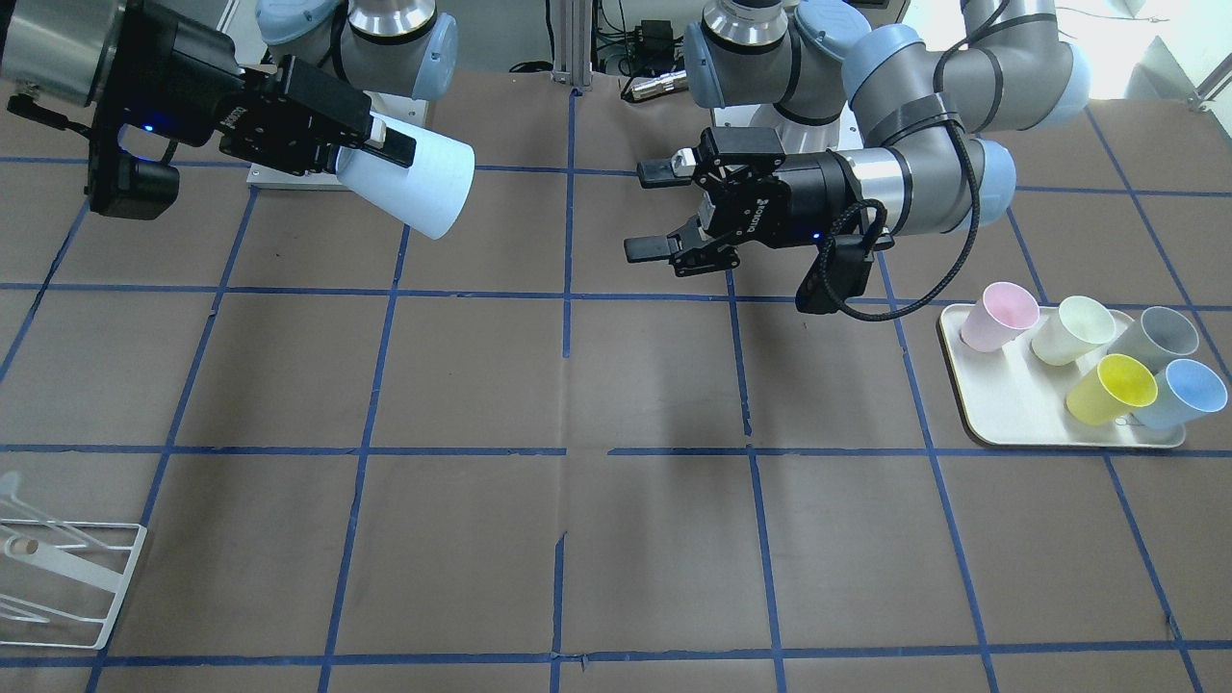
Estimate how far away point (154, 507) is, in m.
0.796
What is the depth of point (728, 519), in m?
0.820
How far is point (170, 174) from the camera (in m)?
0.383
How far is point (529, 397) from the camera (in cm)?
88.9
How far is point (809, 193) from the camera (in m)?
0.520
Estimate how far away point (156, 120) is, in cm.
40.4
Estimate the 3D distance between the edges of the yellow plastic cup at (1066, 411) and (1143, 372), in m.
0.102
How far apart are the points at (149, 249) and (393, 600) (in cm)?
64.9
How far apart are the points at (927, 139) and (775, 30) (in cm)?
42.1
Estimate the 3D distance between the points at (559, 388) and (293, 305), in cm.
39.8
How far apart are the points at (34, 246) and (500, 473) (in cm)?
76.8
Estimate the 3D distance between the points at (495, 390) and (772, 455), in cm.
37.3
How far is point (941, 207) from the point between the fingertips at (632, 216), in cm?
25.2
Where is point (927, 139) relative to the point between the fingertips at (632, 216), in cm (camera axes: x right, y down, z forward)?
24.4, -6.8, 2.1
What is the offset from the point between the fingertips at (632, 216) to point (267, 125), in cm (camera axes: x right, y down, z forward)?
-24.2, -4.0, -9.3
